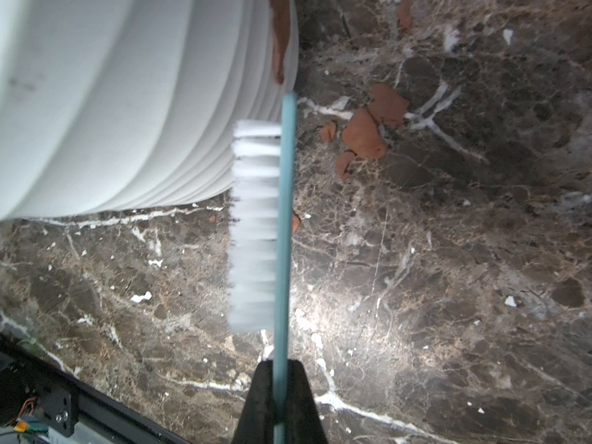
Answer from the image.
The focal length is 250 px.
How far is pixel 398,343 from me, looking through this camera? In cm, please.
20.0 cm from the camera.

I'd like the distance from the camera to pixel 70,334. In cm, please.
29.1 cm.

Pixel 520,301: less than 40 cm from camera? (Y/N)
Y.

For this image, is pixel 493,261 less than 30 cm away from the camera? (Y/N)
Y.

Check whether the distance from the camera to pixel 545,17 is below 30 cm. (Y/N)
Y.

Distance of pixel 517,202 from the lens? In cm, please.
Roughly 17.5 cm from the viewpoint.

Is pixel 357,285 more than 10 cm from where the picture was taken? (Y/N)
Y.

